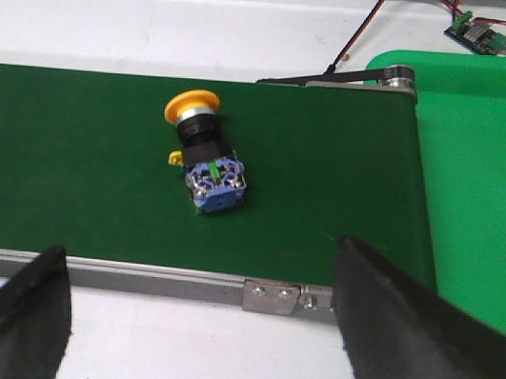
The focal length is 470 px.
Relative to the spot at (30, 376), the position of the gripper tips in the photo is higher.
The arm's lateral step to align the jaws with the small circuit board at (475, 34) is 25.4 cm to the right.
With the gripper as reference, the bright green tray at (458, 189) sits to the right.
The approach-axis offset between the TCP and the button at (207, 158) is 16.8 cm.
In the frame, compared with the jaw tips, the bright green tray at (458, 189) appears higher.
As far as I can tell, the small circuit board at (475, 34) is 44.2 cm from the camera.
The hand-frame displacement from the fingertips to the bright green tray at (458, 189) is 19.9 cm to the right, 8.8 cm down and 23.9 cm forward.
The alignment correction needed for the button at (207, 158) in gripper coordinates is 0.1 cm to the right and 3.5 cm down.
